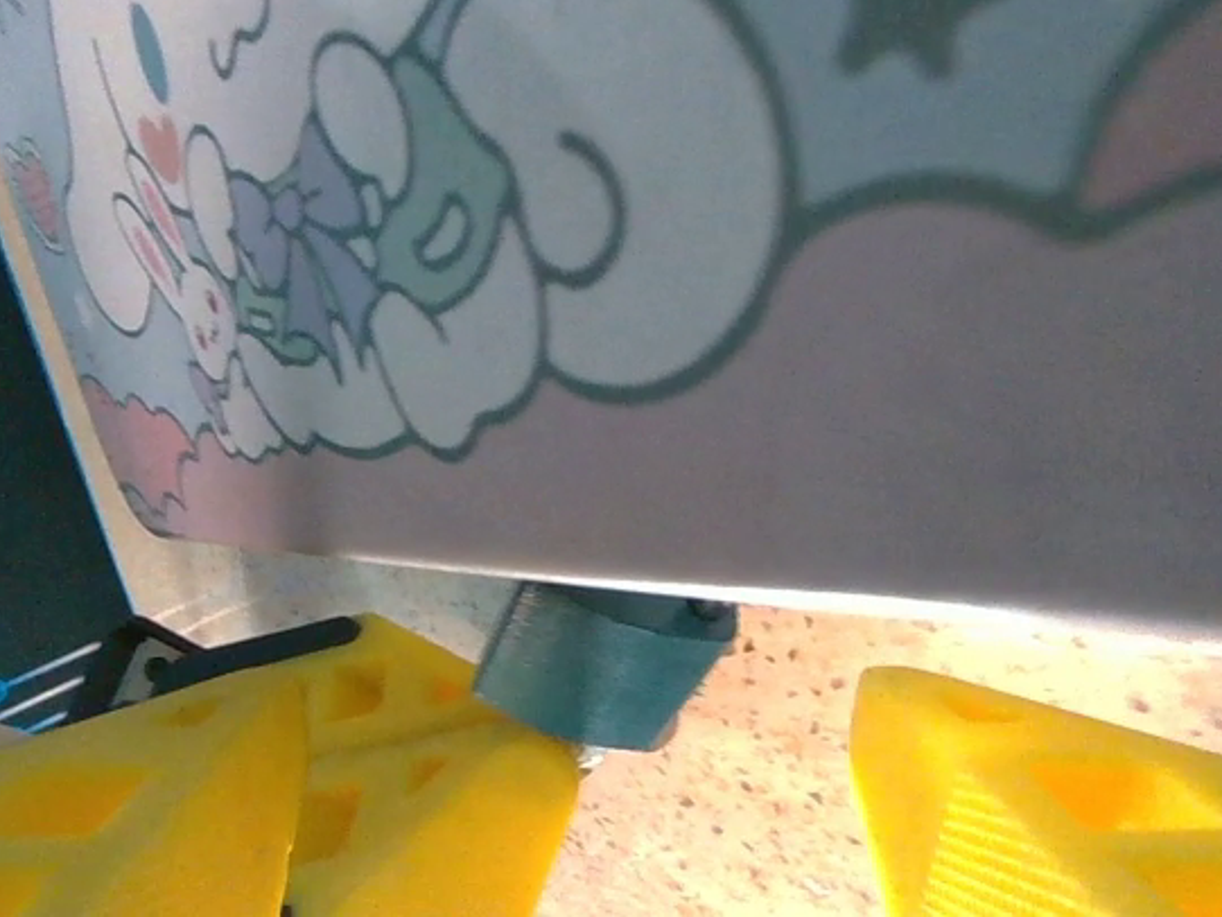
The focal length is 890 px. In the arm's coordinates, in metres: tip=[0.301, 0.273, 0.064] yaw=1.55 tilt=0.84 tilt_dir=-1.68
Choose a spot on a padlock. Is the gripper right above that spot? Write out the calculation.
Padlock: pixel (595, 667)
Where the gripper would land: (649, 664)
Error right in the image: about -0.005 m
Error up in the image: about -0.002 m
Image right, in the arm's axes = (cos(yaw), sin(yaw)) = (cos(1.55), sin(1.55)) = (0.021, 1.000)
Image up, in the arm's axes = (-sin(yaw), cos(yaw)) = (-1.000, 0.021)
Move = error right * image right + error up * image up = -0.005 * (0.021, 1.000) + (-0.002) * (-1.000, 0.021) = (0.002, -0.005) m
Target = tip + move = (0.301, 0.273) + (0.002, -0.005) = (0.303, 0.268) m
Distance to move = sqrt(0.002^2 + (-0.005)^2) = 0.005 m
Lined up (within 0.02 m)? 0.005 < 0.02, so yes
